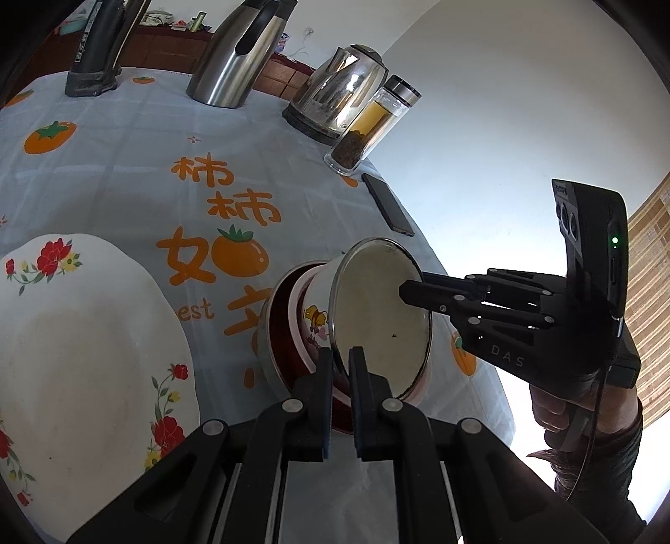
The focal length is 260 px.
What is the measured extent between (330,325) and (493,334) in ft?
0.28

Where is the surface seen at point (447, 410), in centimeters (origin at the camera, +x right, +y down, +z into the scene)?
(13.7, 15.3, 27.6)

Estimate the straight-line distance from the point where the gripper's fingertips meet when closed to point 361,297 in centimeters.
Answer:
5.5

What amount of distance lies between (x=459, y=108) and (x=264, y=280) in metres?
1.93

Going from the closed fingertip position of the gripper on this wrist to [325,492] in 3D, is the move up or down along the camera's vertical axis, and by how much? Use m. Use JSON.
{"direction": "down", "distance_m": 0.117}

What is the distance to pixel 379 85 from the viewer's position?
44.0cm

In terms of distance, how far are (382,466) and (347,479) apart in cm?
4.0

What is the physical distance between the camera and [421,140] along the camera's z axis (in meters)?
1.64

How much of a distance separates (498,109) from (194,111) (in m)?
1.77

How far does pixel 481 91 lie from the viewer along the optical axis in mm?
1186

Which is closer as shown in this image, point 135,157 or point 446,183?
point 135,157

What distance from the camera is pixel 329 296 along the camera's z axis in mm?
132

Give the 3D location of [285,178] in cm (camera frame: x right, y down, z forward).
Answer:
(-7.3, -15.4, 33.4)

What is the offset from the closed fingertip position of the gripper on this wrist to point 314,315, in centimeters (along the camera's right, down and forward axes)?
(-1.2, -2.1, 0.5)

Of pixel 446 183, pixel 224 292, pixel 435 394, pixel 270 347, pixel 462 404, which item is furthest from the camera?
pixel 446 183

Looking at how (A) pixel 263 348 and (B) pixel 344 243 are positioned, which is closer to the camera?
(A) pixel 263 348

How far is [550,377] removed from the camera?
0.281 ft

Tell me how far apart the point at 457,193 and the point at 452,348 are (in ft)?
4.74

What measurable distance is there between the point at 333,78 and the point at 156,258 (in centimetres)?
49.6

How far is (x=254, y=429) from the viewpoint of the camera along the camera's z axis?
0.07 meters

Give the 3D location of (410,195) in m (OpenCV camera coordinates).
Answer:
(0.529, -0.680, 1.755)

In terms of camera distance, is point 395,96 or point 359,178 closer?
point 395,96

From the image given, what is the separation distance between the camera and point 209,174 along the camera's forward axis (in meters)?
0.25

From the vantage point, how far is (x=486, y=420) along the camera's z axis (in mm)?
318

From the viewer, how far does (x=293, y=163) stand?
0.37 m

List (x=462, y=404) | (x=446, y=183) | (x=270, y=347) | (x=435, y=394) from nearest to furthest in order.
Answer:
1. (x=270, y=347)
2. (x=435, y=394)
3. (x=462, y=404)
4. (x=446, y=183)

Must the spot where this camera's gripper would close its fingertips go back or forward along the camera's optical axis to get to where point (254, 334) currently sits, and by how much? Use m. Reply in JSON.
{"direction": "forward", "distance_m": 0.060}
